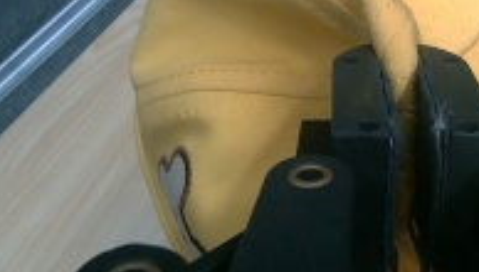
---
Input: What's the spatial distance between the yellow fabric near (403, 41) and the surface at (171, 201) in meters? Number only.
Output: 0.073
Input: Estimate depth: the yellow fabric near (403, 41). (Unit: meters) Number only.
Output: 0.102
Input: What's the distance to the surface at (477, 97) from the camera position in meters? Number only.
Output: 0.084
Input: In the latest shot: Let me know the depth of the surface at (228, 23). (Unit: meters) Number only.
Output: 0.144
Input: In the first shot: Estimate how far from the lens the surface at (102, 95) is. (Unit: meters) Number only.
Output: 0.535
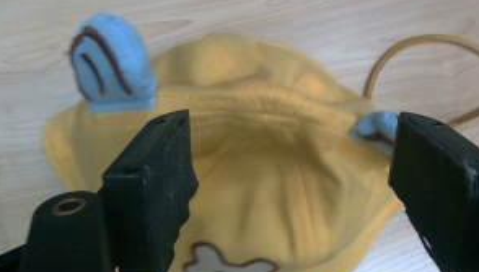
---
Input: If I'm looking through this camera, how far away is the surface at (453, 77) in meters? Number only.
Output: 0.294
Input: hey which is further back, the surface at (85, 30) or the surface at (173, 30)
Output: surface at (173, 30)
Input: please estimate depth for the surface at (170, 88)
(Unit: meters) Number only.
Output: 0.138
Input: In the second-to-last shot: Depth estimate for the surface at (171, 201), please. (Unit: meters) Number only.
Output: 0.144
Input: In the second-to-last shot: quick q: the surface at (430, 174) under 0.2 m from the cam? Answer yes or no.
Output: yes
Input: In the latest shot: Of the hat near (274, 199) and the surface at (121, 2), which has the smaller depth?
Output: hat near (274, 199)
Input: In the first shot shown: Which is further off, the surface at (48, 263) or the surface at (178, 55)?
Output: surface at (48, 263)
